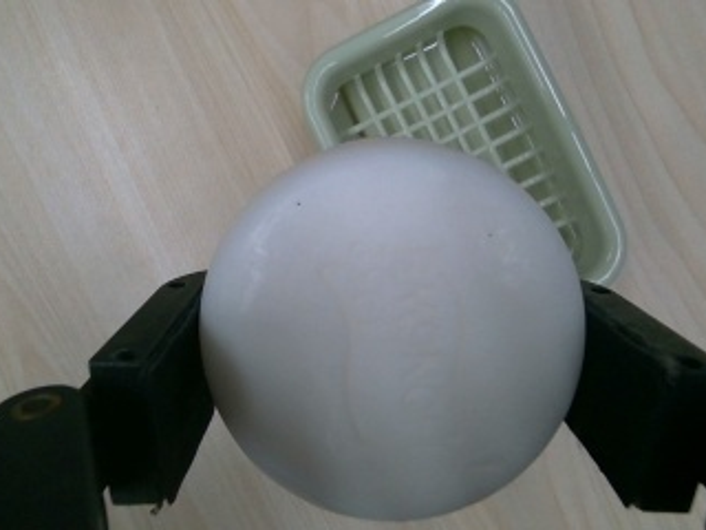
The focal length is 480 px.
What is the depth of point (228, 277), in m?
0.076
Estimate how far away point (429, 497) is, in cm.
7.4
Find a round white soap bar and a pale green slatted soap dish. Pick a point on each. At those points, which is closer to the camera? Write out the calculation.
Round white soap bar: at (393, 314), depth ≈ 7.0 cm
Pale green slatted soap dish: at (437, 78), depth ≈ 18.5 cm
Compare the depths: 7.0 < 18.5
Answer: round white soap bar
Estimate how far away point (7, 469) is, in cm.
5.3
